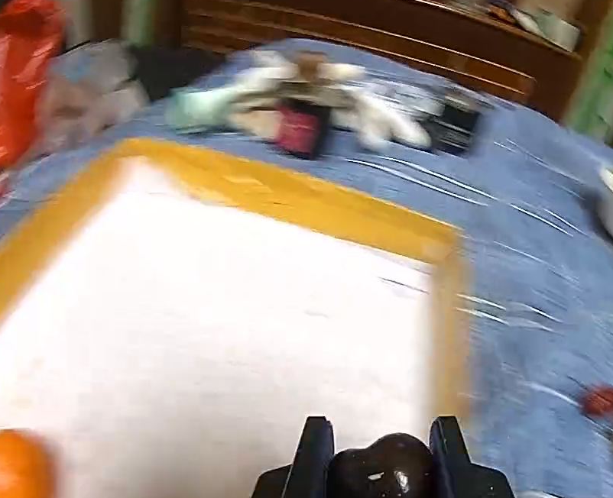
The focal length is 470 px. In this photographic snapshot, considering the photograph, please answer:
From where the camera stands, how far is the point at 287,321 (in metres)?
0.25

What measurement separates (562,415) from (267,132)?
1.046 ft

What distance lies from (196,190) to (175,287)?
8.1 centimetres

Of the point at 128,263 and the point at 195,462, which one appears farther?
the point at 128,263

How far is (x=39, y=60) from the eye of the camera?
24.42 inches

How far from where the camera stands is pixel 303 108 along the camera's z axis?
14.95 inches

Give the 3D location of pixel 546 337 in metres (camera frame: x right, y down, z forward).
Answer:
(0.154, 0.056, 0.271)

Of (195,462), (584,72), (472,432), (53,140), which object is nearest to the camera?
(195,462)

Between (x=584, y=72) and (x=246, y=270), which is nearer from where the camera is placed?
(x=246, y=270)

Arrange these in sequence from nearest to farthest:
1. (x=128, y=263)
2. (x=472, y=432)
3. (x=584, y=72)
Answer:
(x=472, y=432), (x=128, y=263), (x=584, y=72)

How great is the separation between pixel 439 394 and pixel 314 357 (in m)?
0.07

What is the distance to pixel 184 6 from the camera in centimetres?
124.4

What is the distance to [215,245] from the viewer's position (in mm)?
290

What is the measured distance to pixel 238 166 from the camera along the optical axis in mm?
299

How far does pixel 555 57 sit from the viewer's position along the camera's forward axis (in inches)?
41.19

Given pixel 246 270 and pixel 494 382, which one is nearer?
pixel 494 382

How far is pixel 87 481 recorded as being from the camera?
161mm

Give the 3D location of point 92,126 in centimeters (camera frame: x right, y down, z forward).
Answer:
(-44.2, -25.7, 86.9)

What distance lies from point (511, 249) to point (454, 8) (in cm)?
98.1

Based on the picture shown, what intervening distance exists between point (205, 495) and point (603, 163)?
2.111ft

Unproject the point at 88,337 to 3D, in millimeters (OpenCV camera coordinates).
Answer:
(-113, 41, 219)

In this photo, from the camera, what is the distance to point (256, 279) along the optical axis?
27.3cm

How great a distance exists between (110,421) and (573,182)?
52.2 cm
